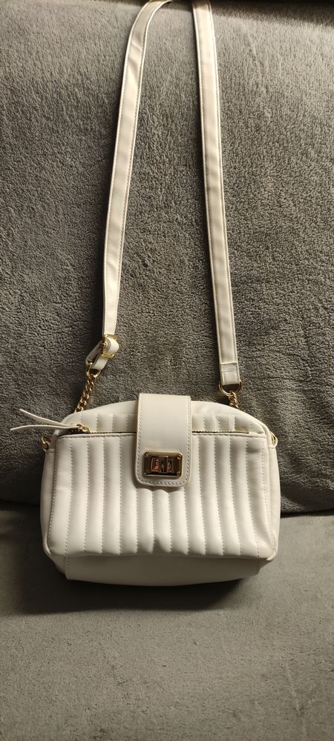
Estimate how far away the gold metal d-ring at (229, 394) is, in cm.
50.5
